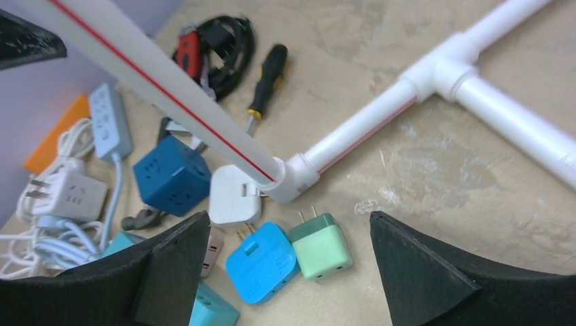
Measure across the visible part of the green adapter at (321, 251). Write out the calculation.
Actual size ≈ 4.7 cm
Edge pixels: (309, 220), (330, 274)
Size in pixels = √((330 - 309)² + (274 - 220)²) = 58 px
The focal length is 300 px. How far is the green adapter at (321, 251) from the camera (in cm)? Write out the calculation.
Distance from the camera = focal length × actual size / size in pixels = 300 × 4.7 / 58 = 24.3 cm
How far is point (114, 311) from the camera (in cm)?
6.9
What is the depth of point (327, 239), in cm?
24.0
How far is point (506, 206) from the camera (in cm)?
22.3
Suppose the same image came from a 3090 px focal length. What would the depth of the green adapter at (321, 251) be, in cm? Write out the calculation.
Distance from the camera = focal length × actual size / size in pixels = 3090 × 4.7 / 58 = 250.4 cm
